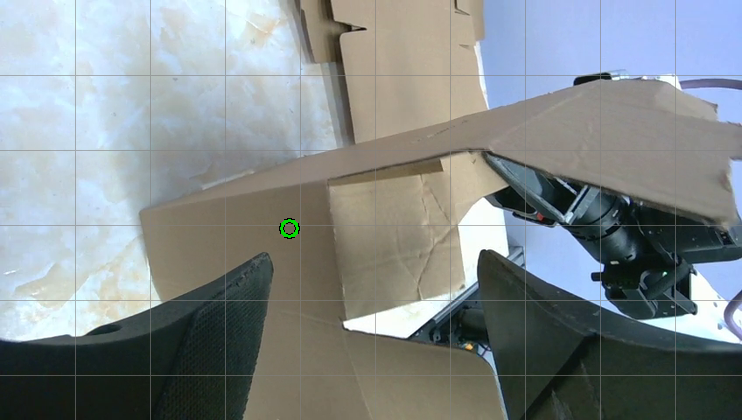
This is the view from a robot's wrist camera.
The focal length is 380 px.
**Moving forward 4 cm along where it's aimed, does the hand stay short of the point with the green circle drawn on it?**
No.

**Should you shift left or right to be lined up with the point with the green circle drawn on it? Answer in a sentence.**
Relative to my fingers, the point with the green circle drawn on it is on my left.

